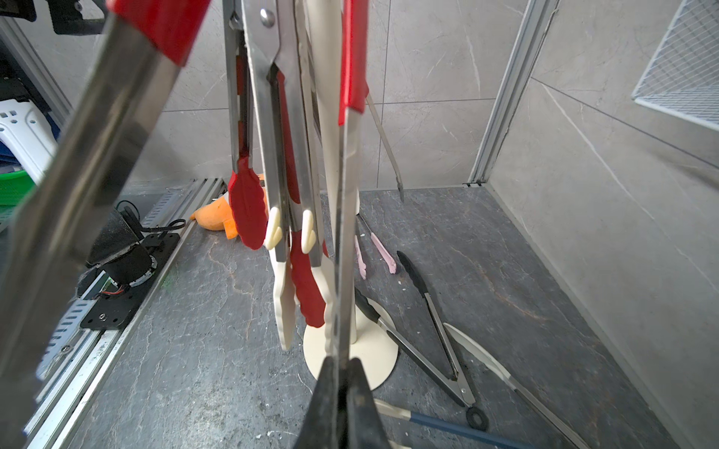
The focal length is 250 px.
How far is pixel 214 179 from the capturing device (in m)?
0.70

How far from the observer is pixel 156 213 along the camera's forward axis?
1.969 feet

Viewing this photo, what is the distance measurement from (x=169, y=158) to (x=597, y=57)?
0.91 m

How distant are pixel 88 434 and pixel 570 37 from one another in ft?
2.92

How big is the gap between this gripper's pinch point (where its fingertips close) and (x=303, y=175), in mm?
87

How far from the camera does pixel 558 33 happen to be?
45.3 centimetres

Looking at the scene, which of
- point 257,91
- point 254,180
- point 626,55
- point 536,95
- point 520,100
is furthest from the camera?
point 520,100

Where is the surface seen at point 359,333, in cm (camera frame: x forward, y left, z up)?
(37.7, -2.0, -15.2)

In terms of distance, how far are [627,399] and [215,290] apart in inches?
23.69

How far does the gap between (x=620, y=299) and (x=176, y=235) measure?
2.549 feet

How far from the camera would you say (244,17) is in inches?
4.04

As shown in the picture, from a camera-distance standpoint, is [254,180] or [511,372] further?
[511,372]

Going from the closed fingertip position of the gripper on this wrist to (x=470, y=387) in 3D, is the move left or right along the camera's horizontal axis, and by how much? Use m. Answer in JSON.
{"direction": "right", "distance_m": 0.160}

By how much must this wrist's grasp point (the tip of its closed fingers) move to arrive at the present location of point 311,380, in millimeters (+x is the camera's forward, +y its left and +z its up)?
(242, 47, -144)

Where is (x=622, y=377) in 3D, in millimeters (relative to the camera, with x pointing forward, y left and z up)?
(326, -360, -185)

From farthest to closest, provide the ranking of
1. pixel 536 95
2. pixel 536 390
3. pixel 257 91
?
pixel 536 95 > pixel 536 390 > pixel 257 91

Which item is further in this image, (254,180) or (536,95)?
(536,95)

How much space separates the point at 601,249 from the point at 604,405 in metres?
0.20

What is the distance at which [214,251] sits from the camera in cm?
50.9

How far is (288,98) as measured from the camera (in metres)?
0.12

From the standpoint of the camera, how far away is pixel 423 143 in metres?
0.65

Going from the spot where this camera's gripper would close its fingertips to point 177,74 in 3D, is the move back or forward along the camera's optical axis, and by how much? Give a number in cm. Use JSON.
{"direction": "back", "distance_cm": 4.3}

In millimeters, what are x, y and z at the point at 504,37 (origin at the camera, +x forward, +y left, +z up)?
(513, -325, 358)

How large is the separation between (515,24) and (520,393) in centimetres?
61.1

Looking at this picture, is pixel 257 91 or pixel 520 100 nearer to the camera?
pixel 257 91

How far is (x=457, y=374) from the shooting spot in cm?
32.3

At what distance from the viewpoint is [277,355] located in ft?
1.19
